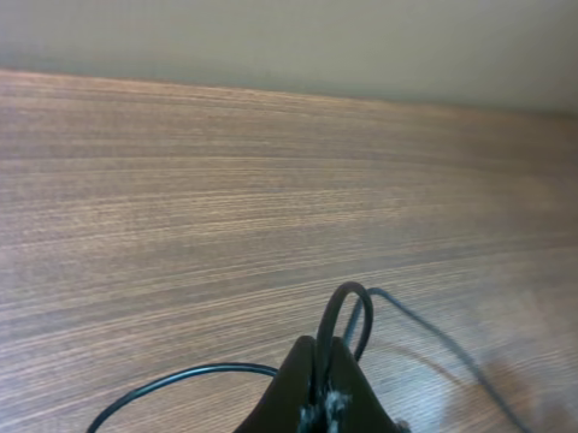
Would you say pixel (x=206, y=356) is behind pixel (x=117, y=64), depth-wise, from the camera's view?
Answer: No
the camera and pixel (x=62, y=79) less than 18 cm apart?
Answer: No
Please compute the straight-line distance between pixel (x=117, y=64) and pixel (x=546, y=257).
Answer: 51.6 cm
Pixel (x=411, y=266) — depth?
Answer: 37.4 cm
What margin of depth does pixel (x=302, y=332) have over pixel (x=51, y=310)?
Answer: 4.3 cm
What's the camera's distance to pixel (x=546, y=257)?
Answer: 44.9 cm
